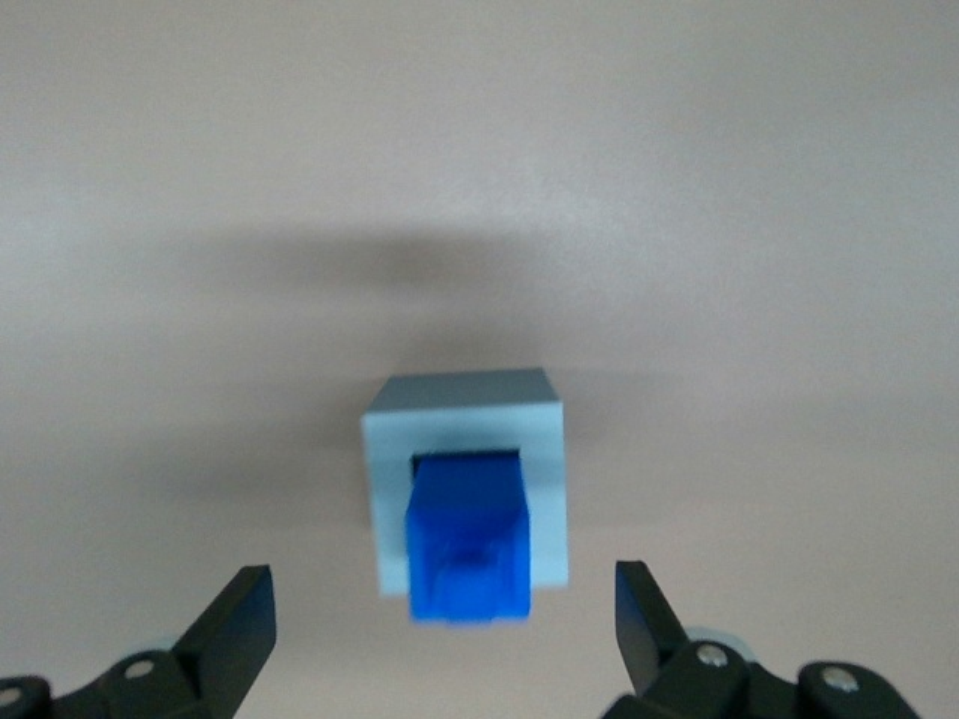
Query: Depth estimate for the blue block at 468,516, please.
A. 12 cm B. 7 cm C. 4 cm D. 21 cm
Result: D
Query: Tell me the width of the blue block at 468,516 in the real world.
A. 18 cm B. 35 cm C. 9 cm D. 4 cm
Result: D
